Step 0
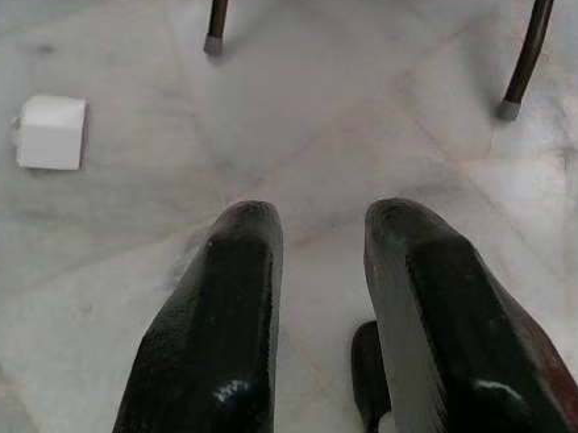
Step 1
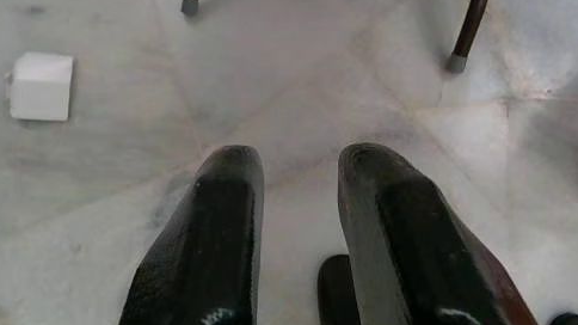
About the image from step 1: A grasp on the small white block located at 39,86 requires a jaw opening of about 0.096 m.
